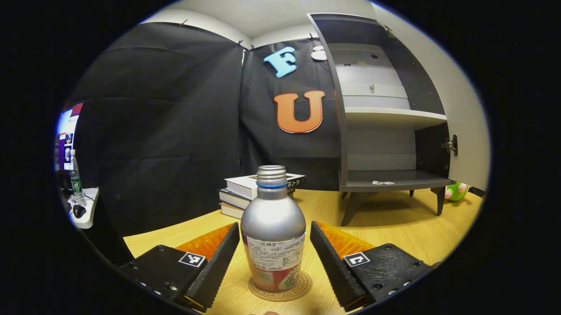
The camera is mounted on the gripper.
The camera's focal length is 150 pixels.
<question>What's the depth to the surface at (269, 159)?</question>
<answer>It's about 33 inches away.</answer>
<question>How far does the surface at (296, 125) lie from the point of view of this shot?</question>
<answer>About 31 inches.</answer>
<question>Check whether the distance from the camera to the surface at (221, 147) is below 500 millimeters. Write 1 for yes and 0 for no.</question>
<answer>0</answer>
